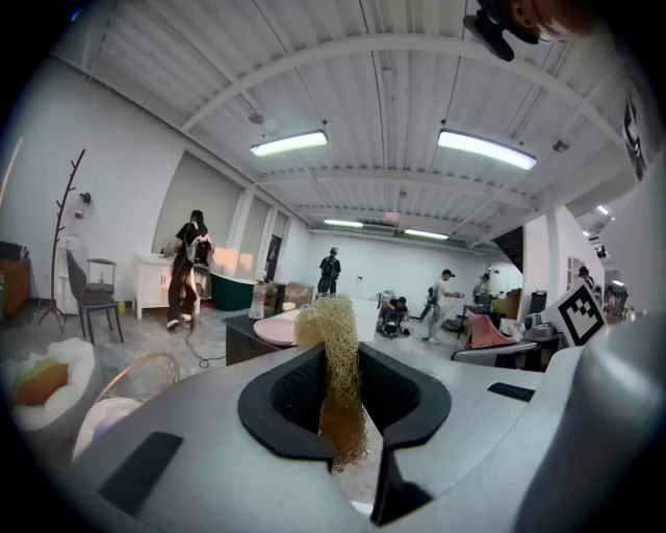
The depth at the spot at pixel x=468, y=253 is 15.0 ft.
The camera sees the spot at pixel x=440, y=193 at a depth of 8.9 ft.
The spot at pixel x=338, y=132 appears at a camera distance of 6.0 ft.
The spot at pixel x=400, y=180 appears at a camera distance of 7.8 ft.
The spot at pixel x=400, y=180 and the scrubber near x=336, y=386 sit about 9.6 ft from each other.
Between the spot at pixel x=379, y=334 and the scrubber near x=336, y=386, the one that lies farther from the camera is the spot at pixel x=379, y=334.
